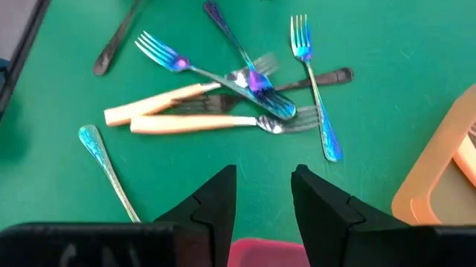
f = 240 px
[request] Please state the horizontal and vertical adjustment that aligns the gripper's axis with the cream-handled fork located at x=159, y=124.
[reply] 3.9 inches to the left, then 1.0 inches down
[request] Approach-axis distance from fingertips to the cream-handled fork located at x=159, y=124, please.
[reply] 5.8 inches
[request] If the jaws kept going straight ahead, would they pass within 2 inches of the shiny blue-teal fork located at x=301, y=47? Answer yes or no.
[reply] no
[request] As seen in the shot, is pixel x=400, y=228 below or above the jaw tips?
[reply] below
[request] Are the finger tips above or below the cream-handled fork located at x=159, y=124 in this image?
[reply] below
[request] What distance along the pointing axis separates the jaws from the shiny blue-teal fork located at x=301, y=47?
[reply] 8.6 inches
